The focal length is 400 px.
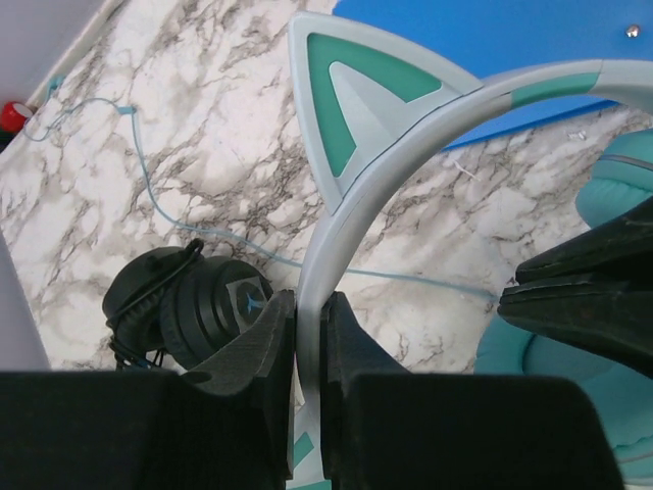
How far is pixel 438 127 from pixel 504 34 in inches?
9.93

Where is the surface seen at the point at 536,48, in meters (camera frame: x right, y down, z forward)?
(0.150, -0.146, 0.287)

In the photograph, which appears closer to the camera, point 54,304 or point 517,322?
point 517,322

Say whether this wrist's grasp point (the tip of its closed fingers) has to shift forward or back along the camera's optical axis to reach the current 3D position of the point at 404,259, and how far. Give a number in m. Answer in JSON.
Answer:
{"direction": "forward", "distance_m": 0.185}

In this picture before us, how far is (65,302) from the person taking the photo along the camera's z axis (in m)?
0.497

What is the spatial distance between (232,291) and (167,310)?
0.050m

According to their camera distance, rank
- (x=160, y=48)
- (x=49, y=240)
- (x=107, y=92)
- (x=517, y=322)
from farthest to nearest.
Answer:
(x=49, y=240) > (x=107, y=92) > (x=160, y=48) > (x=517, y=322)

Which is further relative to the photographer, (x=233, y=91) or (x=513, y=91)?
(x=233, y=91)

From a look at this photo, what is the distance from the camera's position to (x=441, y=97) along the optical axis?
0.106 metres

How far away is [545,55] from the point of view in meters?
0.284

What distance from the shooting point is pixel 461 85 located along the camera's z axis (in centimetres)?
10.4

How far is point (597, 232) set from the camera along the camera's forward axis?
8.1cm

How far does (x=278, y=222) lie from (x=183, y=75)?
0.675 ft

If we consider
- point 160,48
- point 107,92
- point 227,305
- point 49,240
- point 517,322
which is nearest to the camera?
point 517,322

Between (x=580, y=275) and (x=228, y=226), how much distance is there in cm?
35.7

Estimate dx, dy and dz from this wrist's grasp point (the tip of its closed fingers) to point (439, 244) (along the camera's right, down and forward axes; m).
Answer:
(0.095, -0.023, 0.175)

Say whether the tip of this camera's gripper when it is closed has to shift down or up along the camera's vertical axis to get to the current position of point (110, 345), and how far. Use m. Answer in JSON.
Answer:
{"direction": "down", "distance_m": 0.073}

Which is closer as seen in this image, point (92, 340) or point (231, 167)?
point (231, 167)

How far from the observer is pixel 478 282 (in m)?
0.311

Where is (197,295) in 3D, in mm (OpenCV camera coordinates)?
(-99, 34, 298)

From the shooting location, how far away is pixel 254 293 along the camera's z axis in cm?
33.6

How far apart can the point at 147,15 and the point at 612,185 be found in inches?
20.24

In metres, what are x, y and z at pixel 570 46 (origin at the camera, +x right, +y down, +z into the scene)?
(0.169, -0.142, 0.277)

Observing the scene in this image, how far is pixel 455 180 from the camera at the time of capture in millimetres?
320

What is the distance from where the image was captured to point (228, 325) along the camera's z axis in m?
0.299

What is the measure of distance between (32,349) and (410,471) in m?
0.664

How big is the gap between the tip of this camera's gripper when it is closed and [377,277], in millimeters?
199
